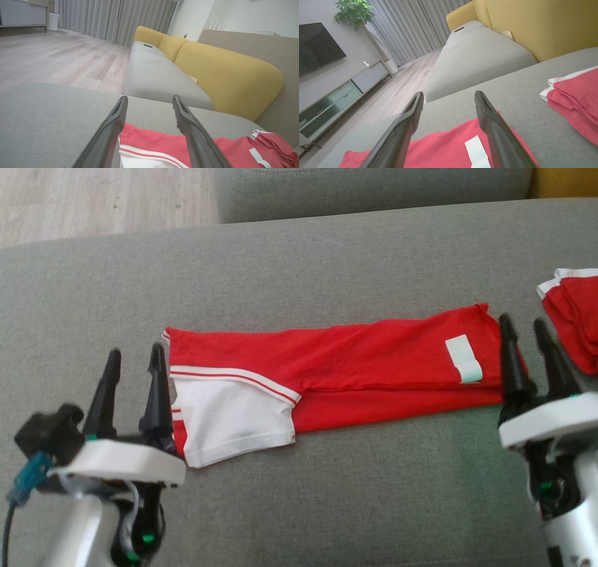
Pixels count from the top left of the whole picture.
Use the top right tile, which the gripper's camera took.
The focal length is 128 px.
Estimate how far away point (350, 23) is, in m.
2.825
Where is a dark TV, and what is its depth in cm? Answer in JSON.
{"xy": [308, 49], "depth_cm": 190.5}
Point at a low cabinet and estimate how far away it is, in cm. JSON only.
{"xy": [333, 96], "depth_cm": 185.4}
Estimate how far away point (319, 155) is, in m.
1.385
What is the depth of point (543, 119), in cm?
21.5
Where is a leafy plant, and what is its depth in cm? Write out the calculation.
Position in the image: (354, 10)
Opposite edges: (336, 21), (367, 3)
Apparent size = sqrt((367 - 336)**2 + (21 - 3)**2) = 36 px
Actual size ~ 80.3 cm
Depth = focal length * actual size / apparent size = 128 * 80.3 / 36 = 285.5 cm
